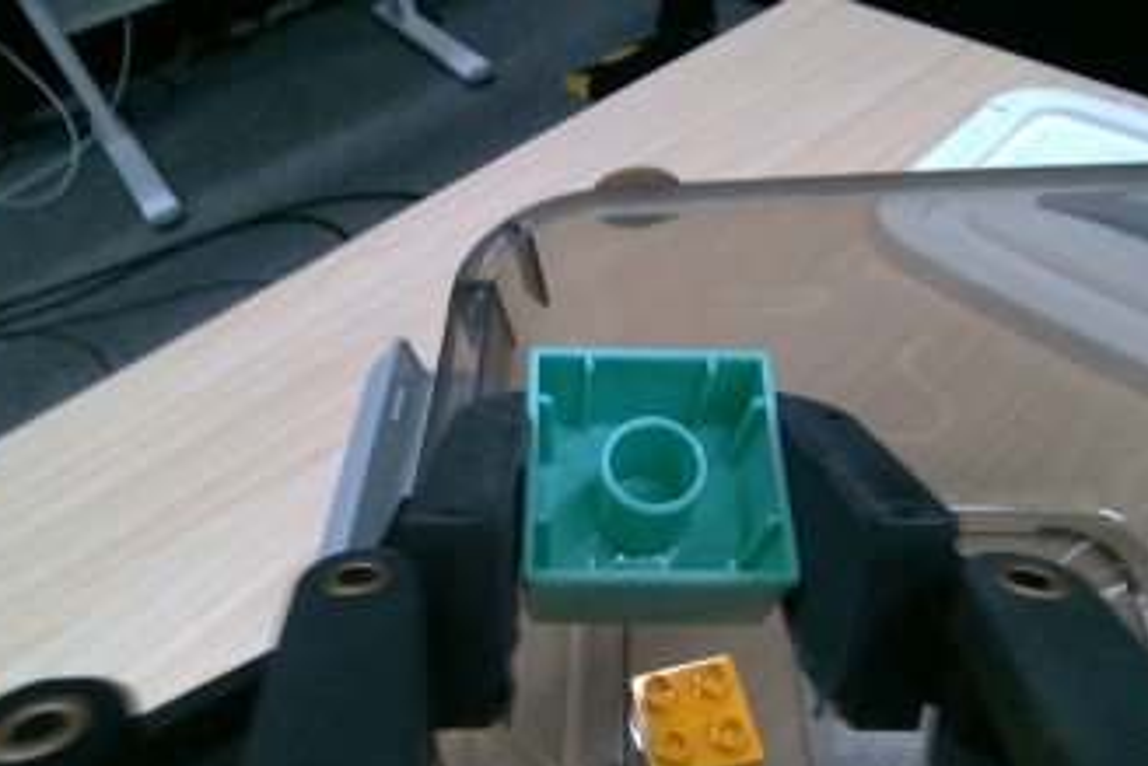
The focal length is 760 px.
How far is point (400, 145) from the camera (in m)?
1.595
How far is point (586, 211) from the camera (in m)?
0.193
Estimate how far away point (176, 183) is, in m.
1.587
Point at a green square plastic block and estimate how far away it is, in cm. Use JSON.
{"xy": [659, 543], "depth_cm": 9.7}
